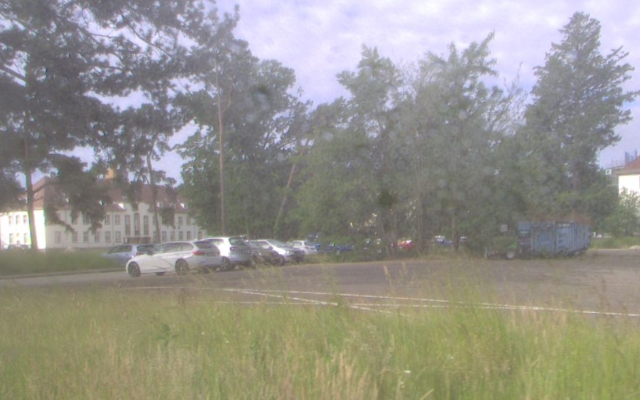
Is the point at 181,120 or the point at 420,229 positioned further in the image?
the point at 420,229

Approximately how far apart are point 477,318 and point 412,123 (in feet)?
89.4

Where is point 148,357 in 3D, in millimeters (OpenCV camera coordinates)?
(-1411, 1248, 5231)

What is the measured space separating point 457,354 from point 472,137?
26.0 meters

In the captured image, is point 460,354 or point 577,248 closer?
point 460,354

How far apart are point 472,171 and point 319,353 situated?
23.9 m

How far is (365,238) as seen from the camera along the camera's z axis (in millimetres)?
34695

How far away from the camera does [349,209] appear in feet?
101

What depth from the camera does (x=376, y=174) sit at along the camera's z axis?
30.8 meters

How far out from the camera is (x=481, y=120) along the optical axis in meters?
29.5

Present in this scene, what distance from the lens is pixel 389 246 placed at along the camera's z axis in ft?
108

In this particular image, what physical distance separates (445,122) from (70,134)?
19523 millimetres

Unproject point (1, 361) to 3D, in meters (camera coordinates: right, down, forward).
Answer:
(-2.54, 1.24, 5.09)

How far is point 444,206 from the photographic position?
3004cm

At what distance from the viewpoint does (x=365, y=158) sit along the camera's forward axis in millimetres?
33837

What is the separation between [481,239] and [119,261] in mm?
21529

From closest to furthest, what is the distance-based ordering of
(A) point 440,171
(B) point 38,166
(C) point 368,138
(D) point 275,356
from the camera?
(D) point 275,356 → (A) point 440,171 → (C) point 368,138 → (B) point 38,166

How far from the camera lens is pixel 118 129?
1982 cm

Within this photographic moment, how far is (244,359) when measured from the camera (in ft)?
18.8

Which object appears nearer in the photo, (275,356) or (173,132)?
(275,356)

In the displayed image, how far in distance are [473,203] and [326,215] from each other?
27.0 ft

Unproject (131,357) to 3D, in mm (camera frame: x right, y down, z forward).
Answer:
(-1528, 1231, 5150)

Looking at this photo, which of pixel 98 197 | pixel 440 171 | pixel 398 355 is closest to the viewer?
pixel 398 355
